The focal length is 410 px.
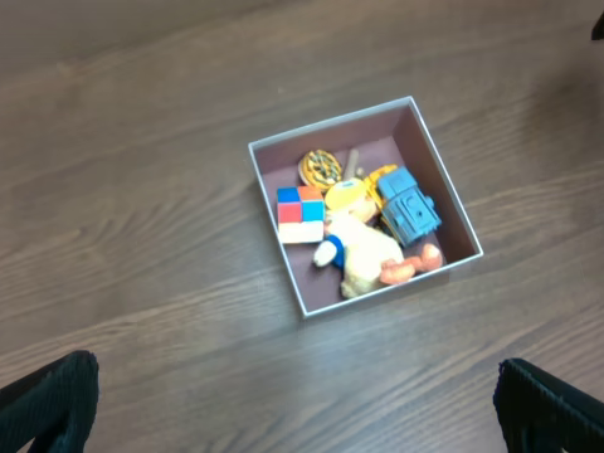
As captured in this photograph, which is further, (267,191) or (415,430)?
(267,191)

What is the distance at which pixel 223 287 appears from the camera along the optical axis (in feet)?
1.599

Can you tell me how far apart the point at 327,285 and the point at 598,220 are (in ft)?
1.165

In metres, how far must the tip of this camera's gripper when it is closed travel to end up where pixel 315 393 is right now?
0.395

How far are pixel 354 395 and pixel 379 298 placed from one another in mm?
113

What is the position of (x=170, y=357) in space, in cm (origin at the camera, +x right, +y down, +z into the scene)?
(-15.1, 15.1, 46.5)

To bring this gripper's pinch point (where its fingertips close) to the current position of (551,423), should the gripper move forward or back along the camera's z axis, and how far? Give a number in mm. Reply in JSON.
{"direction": "back", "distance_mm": 19}

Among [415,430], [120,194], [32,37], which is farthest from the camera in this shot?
[32,37]

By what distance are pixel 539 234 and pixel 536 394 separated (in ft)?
1.639

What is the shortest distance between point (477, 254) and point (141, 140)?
0.431 meters

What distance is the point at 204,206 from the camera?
51.3 cm

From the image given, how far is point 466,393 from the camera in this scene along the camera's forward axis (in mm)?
461

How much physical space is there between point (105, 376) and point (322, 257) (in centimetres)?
28.2

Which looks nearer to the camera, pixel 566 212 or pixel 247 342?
pixel 247 342

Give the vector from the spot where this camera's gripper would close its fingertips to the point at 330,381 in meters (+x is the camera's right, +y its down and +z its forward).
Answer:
(0.034, 0.142, 0.367)

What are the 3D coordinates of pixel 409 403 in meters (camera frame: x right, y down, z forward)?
(0.121, 0.199, 0.457)

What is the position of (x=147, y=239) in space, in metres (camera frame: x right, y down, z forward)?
(-0.190, 0.016, 0.501)

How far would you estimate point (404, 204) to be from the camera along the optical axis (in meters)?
0.442

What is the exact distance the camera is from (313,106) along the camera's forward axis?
553mm

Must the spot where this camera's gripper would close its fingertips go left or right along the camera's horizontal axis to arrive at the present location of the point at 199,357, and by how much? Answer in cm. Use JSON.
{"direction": "left", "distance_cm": 11.6}

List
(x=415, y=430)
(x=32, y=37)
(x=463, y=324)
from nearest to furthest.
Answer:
(x=415, y=430) < (x=463, y=324) < (x=32, y=37)

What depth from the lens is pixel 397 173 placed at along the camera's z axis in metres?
0.457

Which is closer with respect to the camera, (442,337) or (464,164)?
(442,337)

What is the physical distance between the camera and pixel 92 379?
0.095m

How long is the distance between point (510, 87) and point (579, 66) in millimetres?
110

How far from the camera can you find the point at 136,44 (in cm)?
57.4

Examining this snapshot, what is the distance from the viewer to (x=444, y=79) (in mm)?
566
